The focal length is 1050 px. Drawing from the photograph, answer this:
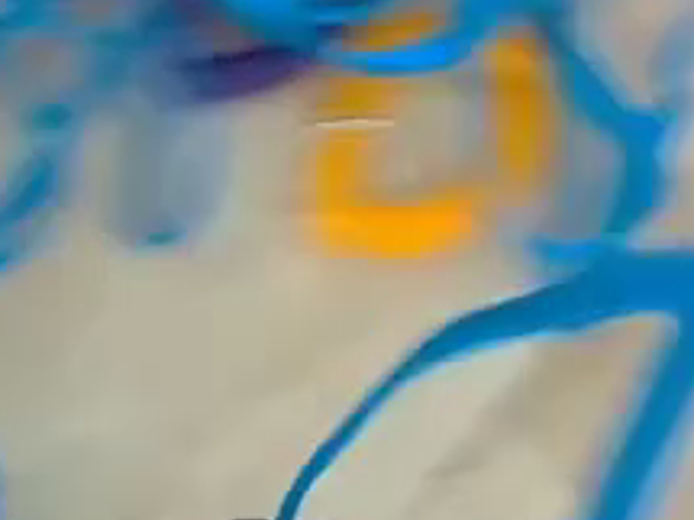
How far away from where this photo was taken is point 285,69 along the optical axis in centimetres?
23.5

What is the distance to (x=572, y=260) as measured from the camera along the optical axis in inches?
10.67

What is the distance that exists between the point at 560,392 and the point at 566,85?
2.93 inches

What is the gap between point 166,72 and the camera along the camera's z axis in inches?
8.82

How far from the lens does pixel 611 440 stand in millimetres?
282

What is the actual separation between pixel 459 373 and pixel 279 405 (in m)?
0.05

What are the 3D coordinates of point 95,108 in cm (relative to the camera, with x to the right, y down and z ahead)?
(-5.3, -3.2, 21.8)

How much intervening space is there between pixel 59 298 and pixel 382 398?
8.1 cm

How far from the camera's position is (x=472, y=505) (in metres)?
0.27

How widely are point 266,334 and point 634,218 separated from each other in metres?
0.10

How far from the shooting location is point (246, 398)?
23.8cm

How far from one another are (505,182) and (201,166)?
0.07 m

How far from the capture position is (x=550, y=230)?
267 millimetres

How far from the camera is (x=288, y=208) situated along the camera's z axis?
0.781 ft

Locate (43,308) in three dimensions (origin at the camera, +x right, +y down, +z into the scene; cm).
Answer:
(-6.5, 1.0, 21.7)

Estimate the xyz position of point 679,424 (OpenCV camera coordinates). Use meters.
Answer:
(0.086, 0.044, 0.290)

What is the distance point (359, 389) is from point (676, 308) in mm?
89

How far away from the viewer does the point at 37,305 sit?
21.6cm
